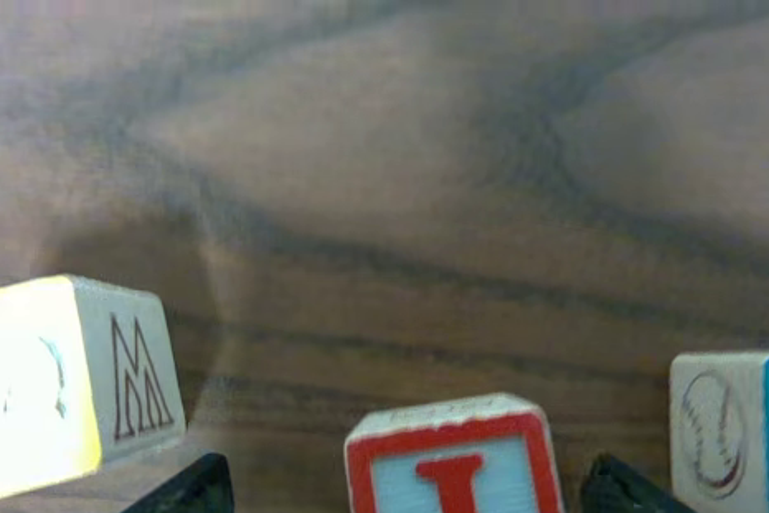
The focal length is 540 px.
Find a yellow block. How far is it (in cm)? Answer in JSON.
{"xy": [12, 388], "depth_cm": 7.9}
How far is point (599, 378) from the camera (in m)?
0.107
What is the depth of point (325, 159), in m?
0.114
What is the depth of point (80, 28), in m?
0.118
